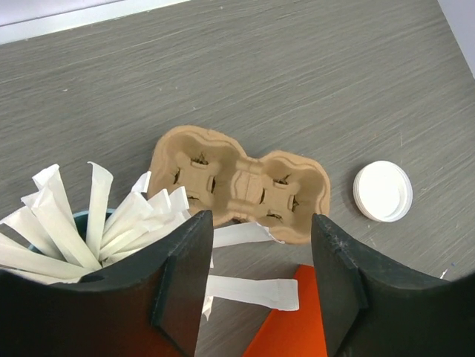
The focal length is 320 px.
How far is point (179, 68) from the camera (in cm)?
43.6
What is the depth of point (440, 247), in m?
0.54
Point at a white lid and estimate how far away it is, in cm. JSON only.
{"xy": [383, 190], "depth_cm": 49.1}
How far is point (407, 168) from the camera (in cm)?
54.3
